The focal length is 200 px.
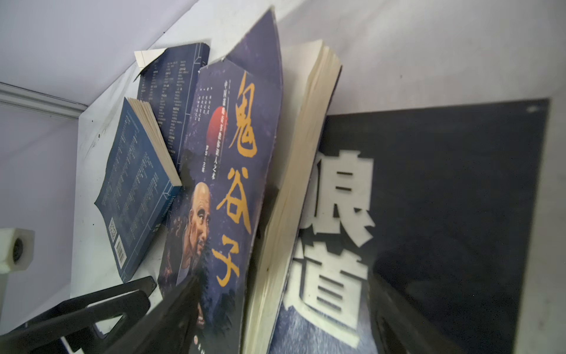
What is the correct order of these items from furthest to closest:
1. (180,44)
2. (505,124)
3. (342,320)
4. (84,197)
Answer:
(84,197)
(180,44)
(342,320)
(505,124)

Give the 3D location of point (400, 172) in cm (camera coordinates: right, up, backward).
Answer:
(5.3, 0.0, -8.8)

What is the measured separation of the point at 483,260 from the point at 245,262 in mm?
102

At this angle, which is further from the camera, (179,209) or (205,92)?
(179,209)

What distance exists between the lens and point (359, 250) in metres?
0.10

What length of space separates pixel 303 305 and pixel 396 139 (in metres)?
0.10

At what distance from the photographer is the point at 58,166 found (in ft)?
1.52

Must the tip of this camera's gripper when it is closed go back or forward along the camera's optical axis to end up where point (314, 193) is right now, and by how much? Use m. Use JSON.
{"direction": "forward", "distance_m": 0.020}

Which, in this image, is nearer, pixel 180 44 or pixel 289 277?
pixel 289 277

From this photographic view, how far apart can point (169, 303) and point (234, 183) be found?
0.07m

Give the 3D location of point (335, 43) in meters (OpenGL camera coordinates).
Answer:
(0.038, 0.080, -0.133)

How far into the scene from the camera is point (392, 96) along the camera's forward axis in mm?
113

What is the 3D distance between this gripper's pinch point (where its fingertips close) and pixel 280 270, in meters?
0.02

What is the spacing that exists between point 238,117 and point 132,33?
32.0cm

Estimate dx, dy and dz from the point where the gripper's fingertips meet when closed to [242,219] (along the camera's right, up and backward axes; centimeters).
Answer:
(-2.1, 2.5, -2.2)

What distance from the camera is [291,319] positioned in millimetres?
123

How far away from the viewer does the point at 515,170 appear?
6.6 centimetres

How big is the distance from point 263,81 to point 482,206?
0.10 meters

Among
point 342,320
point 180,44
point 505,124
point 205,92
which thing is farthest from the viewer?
point 180,44

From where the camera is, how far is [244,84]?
0.395 ft

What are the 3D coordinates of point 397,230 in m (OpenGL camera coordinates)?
(0.052, -0.024, -0.088)

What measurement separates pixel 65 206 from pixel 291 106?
2.073 feet

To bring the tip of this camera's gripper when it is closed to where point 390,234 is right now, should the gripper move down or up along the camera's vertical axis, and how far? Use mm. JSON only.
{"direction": "up", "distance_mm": 24}

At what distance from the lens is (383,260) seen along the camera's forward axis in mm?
92

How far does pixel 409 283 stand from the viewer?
86 mm

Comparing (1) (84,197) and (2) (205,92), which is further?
(1) (84,197)

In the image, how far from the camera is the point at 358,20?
0.13 m
